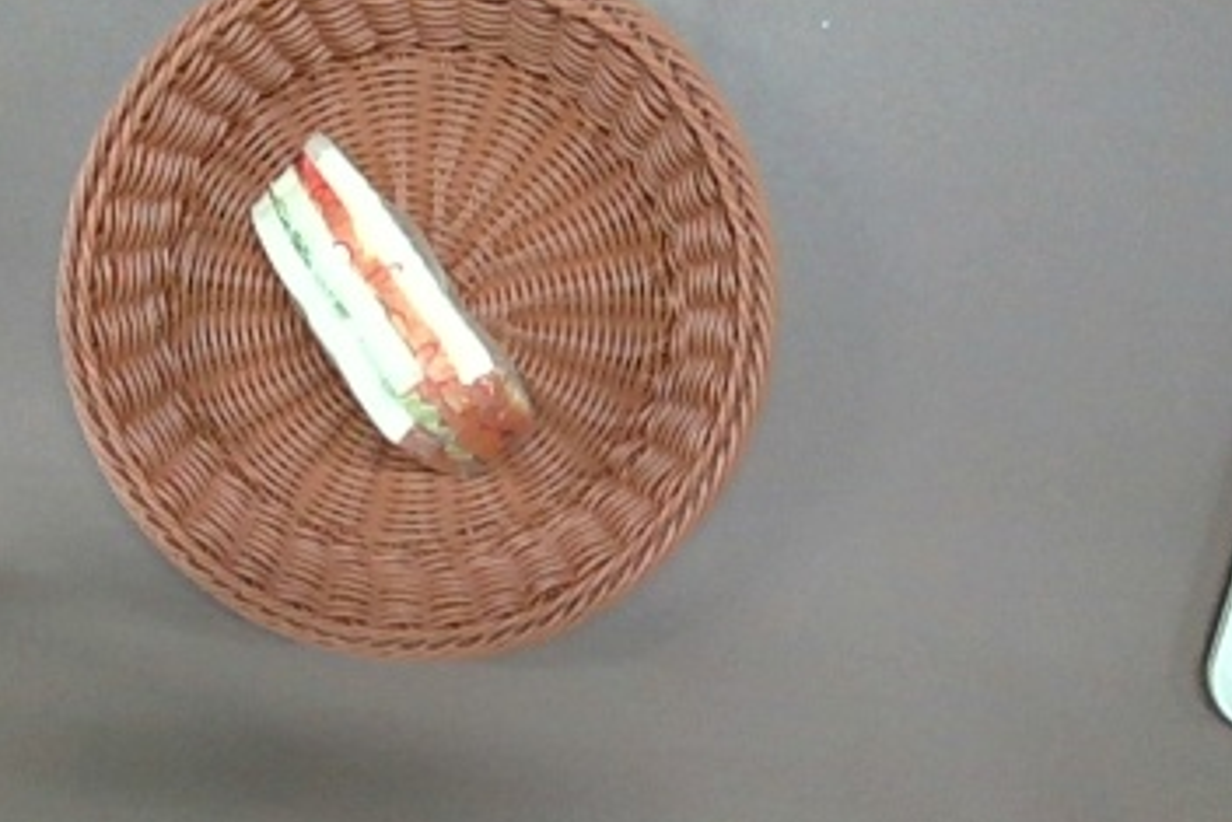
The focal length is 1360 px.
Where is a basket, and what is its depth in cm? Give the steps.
Position in the image: (509, 96)
Edges: (61, 293), (771, 293)
Size in the image = 771 - 61 = 710 px
Actual size ≈ 29.1 cm
Depth = focal length · actual size / size in the image = 1360 · 29.1 / 710 = 55.7 cm
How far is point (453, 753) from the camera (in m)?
0.661
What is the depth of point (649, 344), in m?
0.600
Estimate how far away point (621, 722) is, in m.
0.657
